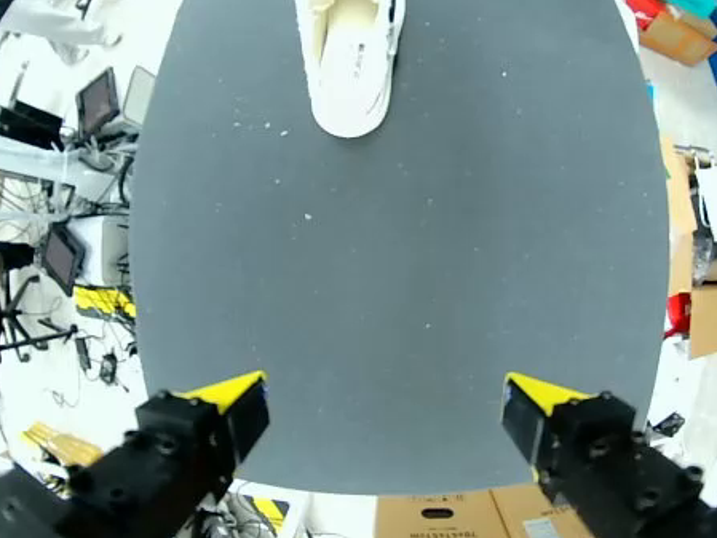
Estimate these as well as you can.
distance from camera to the surface at column 419, row 490 = 335 mm.
more remote of the surface at column 134, row 348 and the surface at column 277, row 374 = The surface at column 134, row 348.
the surface at column 232, row 361 camera distance = 347 mm.
estimated 3D distance, the surface at column 147, row 284 to the surface at column 232, row 361 = 145 mm.
3D dist the surface at column 411, row 340 to the surface at column 419, row 490 = 197 mm.
the surface at column 147, row 284 observed depth = 355 mm.
